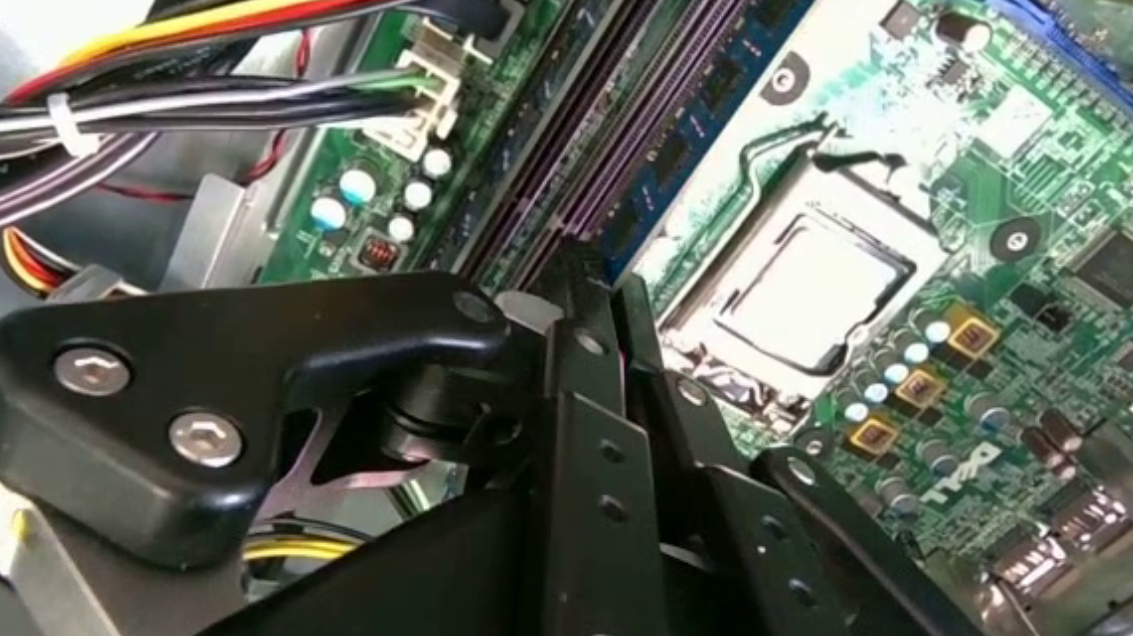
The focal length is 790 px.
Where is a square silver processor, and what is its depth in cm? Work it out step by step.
Location: (827, 263)
Edge pixels: (738, 370), (884, 192)
Apparent span = sqrt((884 - 738)^2 + (370 - 192)^2) = 230 px
Real span ≈ 5.5 cm
Depth = focal length * real span / apparent span = 790 * 5.5 / 230 = 18.9 cm
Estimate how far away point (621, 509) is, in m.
0.09
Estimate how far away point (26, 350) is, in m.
0.07
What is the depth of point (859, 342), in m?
0.20
